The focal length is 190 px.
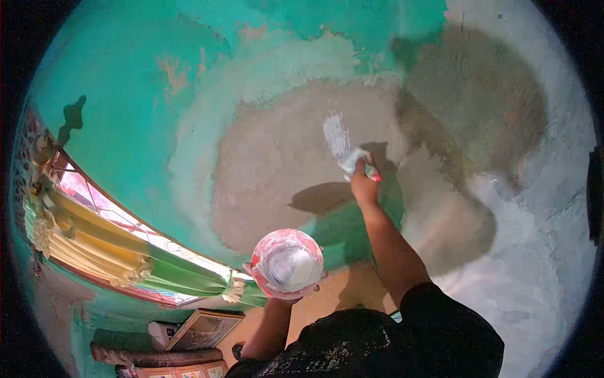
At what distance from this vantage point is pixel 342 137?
0.49 meters

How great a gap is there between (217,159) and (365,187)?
325 millimetres

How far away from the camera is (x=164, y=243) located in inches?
21.80

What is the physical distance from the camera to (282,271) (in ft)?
1.28

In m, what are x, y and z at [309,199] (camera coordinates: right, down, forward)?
(0.009, 0.011, 0.646)

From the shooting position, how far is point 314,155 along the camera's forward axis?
1.625ft

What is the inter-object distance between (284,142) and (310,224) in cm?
43.0

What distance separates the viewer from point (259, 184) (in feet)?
1.60

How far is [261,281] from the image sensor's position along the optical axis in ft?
1.22

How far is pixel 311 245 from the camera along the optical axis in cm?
39.2

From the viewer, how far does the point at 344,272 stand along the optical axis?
167.5 cm

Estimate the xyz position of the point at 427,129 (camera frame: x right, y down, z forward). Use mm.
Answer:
(310, -171, 406)

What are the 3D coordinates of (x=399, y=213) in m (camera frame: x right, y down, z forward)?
(0.400, 0.076, 0.764)

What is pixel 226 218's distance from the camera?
20.70 inches

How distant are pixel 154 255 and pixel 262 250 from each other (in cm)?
41.1
